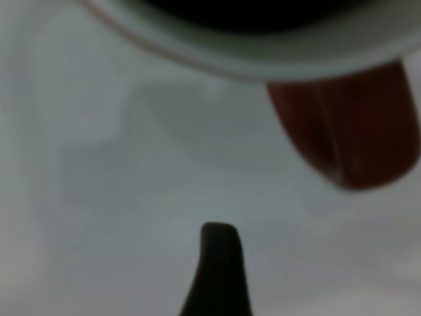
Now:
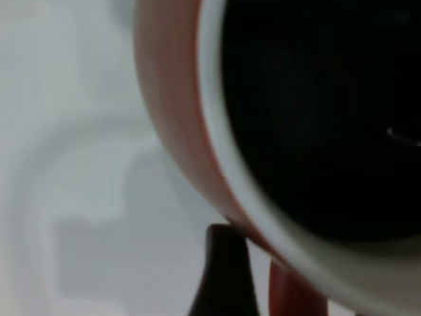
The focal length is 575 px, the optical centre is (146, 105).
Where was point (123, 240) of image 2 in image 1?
out of view
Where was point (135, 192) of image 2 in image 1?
out of view
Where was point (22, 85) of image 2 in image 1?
out of view
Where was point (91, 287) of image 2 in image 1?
out of view
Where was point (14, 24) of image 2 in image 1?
out of view
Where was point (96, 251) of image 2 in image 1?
out of view
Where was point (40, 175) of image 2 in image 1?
out of view
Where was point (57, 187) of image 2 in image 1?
out of view
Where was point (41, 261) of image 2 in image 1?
out of view
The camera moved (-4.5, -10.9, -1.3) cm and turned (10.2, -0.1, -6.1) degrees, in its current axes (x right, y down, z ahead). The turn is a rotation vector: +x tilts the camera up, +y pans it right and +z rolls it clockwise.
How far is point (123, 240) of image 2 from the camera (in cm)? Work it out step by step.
In image 1: out of view, so can't triangulate
Depth by eye ≈ 18.8 cm
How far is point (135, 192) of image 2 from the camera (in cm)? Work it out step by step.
In image 1: out of view, so can't triangulate
Depth by eye ≈ 18.7 cm
